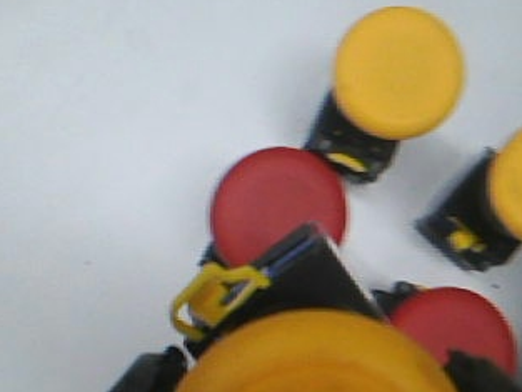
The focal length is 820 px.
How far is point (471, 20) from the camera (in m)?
0.315
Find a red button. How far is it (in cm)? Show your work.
Pixel: (279, 189)
Opposite edges: (211, 216), (343, 186)
Size in the image = sqrt((343 - 211)^2 + (216 - 186)^2) = 135 px
True size: about 3.7 cm
Distance = focal length * true size / size in the image = 820 * 3.7 / 135 = 22.5 cm
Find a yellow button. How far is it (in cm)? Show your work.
Pixel: (397, 85)
Opposite edges: (398, 7), (398, 139)
Size in the image = 139 - 7 = 132 px
True size: about 3.7 cm
Distance = focal length * true size / size in the image = 820 * 3.7 / 132 = 23.0 cm
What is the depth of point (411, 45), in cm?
23.0
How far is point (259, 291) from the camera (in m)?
0.140
